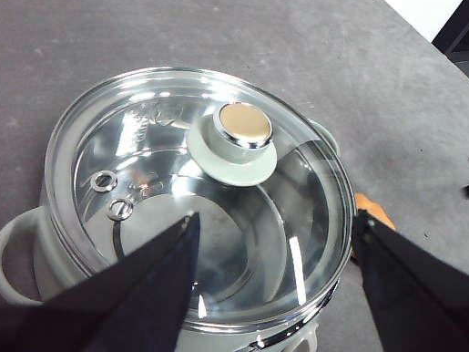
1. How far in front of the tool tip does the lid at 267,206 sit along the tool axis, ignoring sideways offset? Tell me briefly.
About 10.5 in, forward only.
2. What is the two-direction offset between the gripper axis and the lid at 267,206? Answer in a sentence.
It's 0.4 in to the left and 5.7 in down in the gripper's frame.
